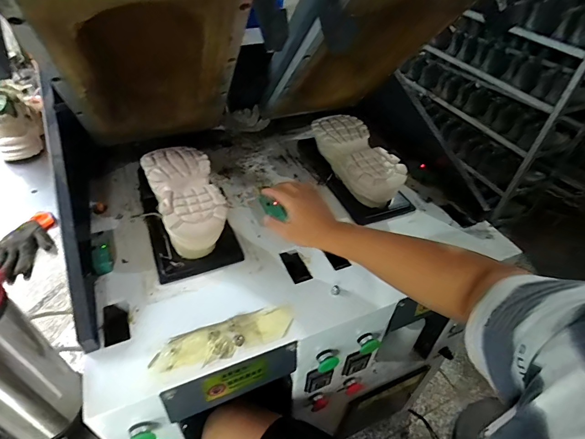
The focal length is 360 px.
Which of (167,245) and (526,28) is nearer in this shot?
(167,245)

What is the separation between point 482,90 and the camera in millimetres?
2006

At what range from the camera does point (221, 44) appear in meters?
0.542

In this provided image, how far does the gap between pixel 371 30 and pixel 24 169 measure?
1.115 m

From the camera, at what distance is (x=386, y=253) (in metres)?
0.515

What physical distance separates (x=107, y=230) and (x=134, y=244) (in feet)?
0.254

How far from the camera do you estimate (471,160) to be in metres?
2.157

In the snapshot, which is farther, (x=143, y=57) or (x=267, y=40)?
(x=143, y=57)

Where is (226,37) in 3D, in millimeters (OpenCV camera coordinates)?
(-98, -269, 526)

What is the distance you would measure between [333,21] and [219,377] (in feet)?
1.791

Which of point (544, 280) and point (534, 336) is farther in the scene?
point (544, 280)

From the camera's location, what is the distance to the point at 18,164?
1.145m

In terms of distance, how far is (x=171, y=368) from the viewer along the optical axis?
1.658 ft

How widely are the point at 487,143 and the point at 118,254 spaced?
2.055 m

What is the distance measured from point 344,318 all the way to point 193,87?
52.7 centimetres

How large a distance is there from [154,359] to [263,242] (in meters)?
0.279

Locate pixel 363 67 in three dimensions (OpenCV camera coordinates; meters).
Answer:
(0.167, -0.355, 0.833)

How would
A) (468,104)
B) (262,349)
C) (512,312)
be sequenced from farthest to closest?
(468,104) > (262,349) > (512,312)

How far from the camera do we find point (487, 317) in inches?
14.60

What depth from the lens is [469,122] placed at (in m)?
2.031

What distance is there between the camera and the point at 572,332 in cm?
25.5

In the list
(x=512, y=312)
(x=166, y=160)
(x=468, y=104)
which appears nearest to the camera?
(x=512, y=312)

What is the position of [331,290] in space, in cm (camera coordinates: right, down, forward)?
(6.8, 12.2, 61.3)
